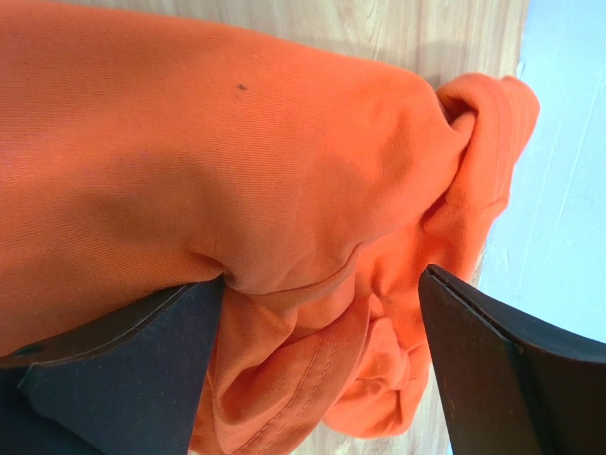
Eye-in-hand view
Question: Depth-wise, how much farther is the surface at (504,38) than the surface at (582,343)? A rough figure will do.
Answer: About 17 centimetres.

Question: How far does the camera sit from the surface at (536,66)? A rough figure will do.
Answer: Depth: 26 centimetres.

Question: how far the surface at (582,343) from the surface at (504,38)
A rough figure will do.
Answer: Roughly 23 centimetres.

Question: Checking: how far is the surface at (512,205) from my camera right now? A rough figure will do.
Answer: The camera is 32 centimetres from the surface at (512,205).

